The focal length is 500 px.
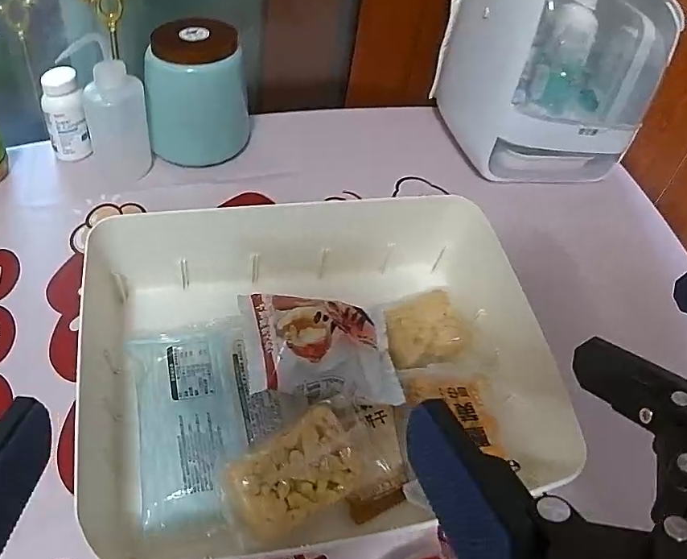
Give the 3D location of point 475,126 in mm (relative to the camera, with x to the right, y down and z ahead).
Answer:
(158, -171, 537)

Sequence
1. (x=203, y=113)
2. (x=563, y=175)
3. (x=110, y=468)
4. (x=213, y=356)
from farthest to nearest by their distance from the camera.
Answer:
(x=563, y=175) → (x=203, y=113) → (x=213, y=356) → (x=110, y=468)

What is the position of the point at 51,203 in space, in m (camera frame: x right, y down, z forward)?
(-0.292, -0.078, 0.433)

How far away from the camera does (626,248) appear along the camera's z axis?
22.30 inches

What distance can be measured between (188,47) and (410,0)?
0.295 meters

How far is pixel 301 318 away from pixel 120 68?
0.938 feet

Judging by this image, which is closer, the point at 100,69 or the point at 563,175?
the point at 100,69

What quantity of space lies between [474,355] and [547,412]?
3.58 inches

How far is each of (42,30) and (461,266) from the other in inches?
19.74

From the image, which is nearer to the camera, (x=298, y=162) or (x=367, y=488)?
(x=367, y=488)

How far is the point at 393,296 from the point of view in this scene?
17.43 inches

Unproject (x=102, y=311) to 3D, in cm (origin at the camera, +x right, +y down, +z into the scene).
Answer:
(-16.8, 2.3, 31.8)

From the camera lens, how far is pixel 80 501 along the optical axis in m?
0.213

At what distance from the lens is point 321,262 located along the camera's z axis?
0.422 metres

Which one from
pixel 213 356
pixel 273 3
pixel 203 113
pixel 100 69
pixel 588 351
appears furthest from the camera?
pixel 273 3

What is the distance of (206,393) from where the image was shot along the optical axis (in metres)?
0.320

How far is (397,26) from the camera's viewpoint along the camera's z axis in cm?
56.8

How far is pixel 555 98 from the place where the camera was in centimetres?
50.2

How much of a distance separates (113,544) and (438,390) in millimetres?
237

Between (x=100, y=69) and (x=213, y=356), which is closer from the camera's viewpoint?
(x=213, y=356)

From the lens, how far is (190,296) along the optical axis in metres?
0.398

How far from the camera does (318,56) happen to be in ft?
1.933

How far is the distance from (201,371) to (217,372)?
11 mm
